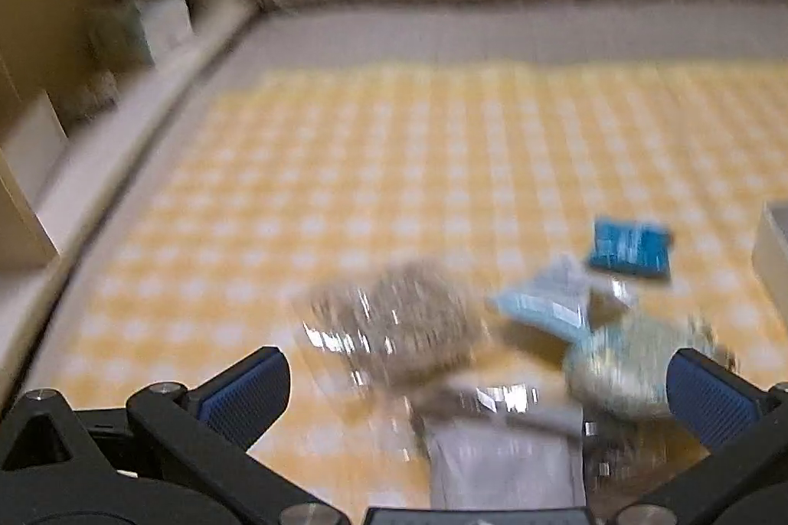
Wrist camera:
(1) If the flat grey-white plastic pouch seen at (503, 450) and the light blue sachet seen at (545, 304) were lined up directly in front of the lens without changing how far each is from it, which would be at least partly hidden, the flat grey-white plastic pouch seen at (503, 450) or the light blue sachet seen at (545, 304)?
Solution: The light blue sachet.
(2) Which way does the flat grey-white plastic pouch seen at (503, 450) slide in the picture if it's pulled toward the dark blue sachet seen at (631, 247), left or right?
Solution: Right.
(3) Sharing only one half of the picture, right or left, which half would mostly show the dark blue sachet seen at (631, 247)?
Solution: Right.
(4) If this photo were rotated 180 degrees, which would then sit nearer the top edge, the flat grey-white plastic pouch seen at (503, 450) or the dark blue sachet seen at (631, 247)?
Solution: The flat grey-white plastic pouch.
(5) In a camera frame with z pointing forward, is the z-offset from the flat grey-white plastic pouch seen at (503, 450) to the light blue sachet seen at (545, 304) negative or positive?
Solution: Positive.
